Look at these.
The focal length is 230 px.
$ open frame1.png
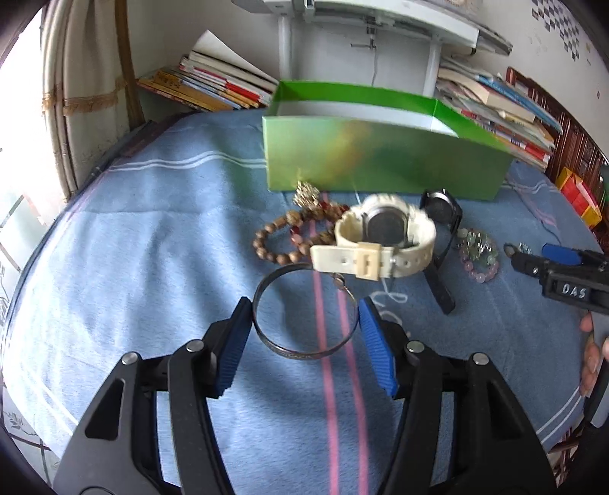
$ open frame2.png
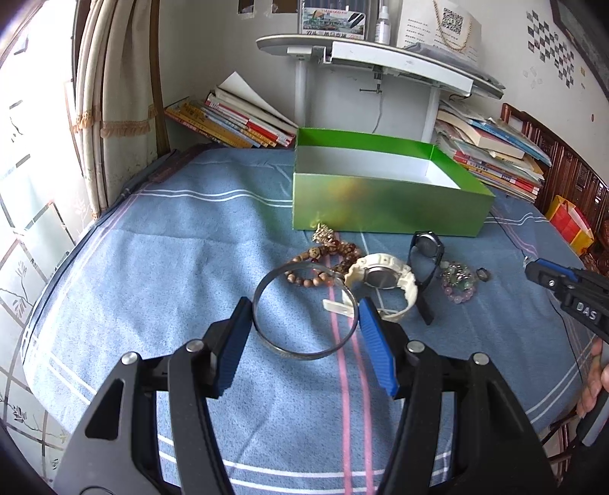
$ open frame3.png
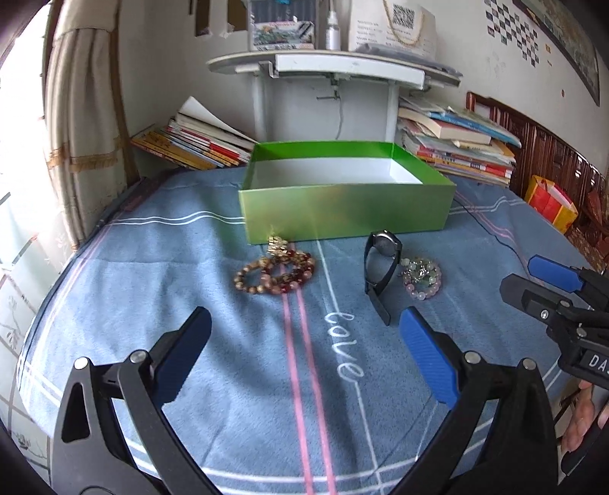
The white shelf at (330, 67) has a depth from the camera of 279 mm.
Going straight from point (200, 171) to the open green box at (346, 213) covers 365 mm.
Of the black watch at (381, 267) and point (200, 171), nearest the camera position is the black watch at (381, 267).
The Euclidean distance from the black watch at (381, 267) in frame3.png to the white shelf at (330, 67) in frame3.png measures 295 mm.
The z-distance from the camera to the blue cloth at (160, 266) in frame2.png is 220 mm.
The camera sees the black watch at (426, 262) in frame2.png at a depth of 243 mm.
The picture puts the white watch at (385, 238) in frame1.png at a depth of 137 mm.
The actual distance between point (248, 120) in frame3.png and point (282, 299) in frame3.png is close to 533 mm.
